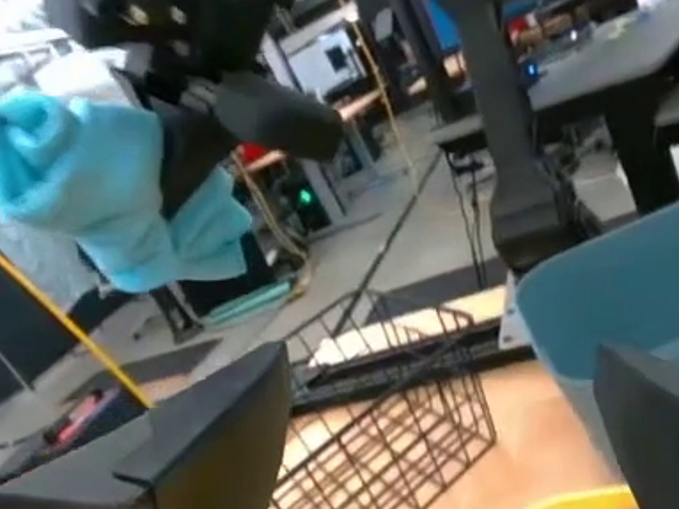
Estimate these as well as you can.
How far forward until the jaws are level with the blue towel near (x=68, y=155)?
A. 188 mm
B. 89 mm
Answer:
A
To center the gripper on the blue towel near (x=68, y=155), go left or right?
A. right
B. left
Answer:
B
